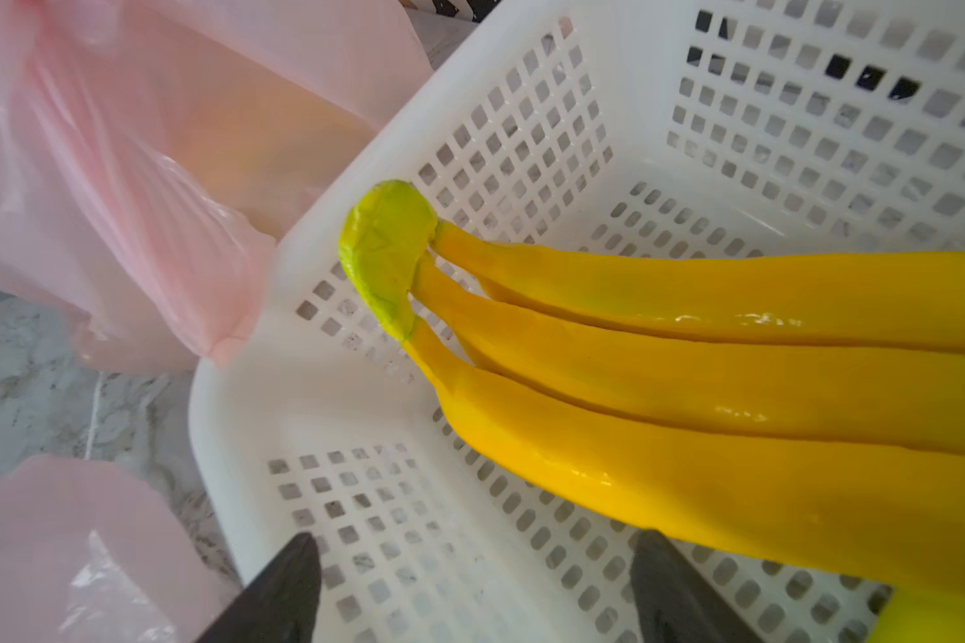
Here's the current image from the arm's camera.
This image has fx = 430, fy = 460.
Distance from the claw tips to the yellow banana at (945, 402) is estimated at 13.6 centimetres.
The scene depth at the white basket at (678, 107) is 22.1 centimetres.
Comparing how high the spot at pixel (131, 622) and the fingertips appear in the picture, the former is lower.
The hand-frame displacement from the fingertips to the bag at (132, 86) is 13.1 centimetres to the left, 8.5 centimetres up and 11.6 centimetres forward.
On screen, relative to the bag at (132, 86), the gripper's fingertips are lower.
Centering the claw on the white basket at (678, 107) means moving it 10.0 centimetres to the right and 7.4 centimetres up.
